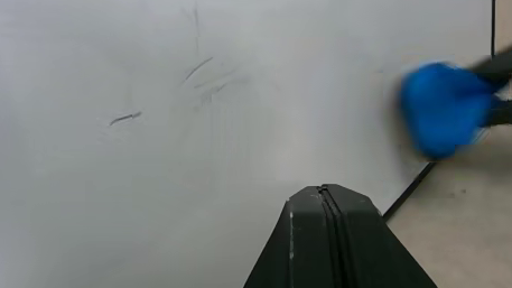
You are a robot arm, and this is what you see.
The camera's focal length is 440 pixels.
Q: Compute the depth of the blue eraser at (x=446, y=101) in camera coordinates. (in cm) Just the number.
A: 17.6
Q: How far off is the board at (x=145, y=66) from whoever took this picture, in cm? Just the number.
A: 9.6
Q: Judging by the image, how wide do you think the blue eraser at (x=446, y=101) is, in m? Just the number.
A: 0.036
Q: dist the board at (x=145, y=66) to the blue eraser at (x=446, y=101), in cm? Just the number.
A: 12.5
